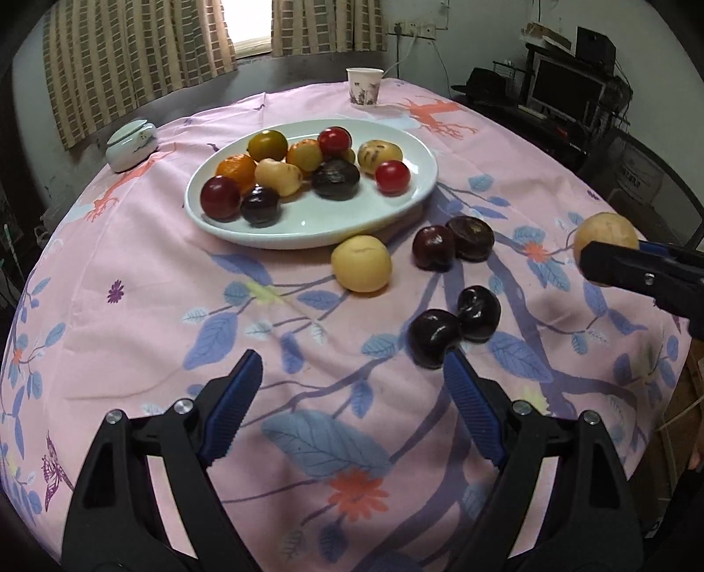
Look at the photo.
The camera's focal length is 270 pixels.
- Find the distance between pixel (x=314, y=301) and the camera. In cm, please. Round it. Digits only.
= 18
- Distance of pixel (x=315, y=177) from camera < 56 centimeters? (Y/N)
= Y
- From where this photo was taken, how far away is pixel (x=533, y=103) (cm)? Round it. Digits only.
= 103
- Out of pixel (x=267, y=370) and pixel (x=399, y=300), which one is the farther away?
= pixel (x=399, y=300)
